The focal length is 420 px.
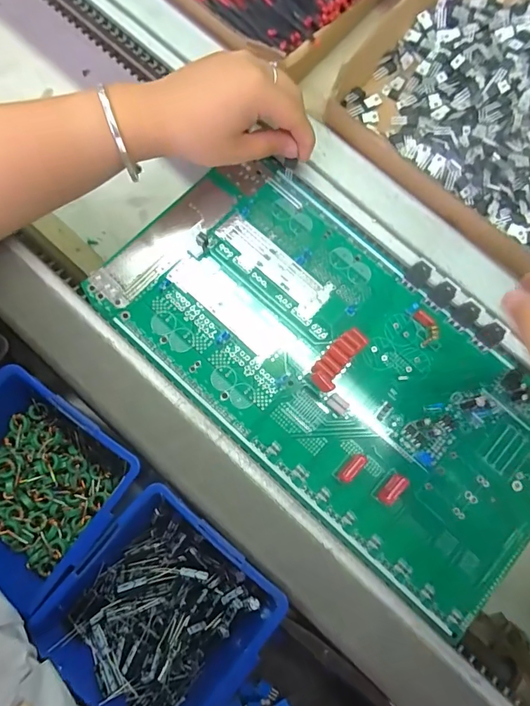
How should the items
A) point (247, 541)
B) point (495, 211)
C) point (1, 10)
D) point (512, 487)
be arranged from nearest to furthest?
1. point (247, 541)
2. point (512, 487)
3. point (495, 211)
4. point (1, 10)

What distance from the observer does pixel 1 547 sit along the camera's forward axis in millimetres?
295

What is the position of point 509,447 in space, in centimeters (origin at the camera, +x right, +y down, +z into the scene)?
(17.7, 6.9, 30.0)

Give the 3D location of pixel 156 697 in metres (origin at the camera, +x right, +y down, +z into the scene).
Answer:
(-0.069, 0.221, 0.258)

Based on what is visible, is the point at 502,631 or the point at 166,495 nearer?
the point at 166,495

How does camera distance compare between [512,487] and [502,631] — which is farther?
[502,631]

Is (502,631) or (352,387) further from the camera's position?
(502,631)

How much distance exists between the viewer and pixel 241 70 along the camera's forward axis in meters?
0.28

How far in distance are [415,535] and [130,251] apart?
292 millimetres

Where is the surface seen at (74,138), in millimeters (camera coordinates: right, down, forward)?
(-119, -133, 275)

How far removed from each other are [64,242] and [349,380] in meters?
0.33

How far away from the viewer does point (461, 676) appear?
0.25 meters

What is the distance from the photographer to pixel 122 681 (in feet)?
0.86

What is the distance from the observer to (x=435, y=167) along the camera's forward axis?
1.138 feet

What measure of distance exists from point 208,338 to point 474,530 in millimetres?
230

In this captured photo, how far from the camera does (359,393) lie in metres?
0.31

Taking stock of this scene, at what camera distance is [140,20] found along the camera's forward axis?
37.9 centimetres

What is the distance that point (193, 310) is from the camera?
0.32 m

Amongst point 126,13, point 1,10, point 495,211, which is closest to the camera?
point 495,211

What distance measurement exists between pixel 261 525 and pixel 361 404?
4.33 inches

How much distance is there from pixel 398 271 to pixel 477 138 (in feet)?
0.40

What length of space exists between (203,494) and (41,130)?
0.806 feet

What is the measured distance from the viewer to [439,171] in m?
0.35
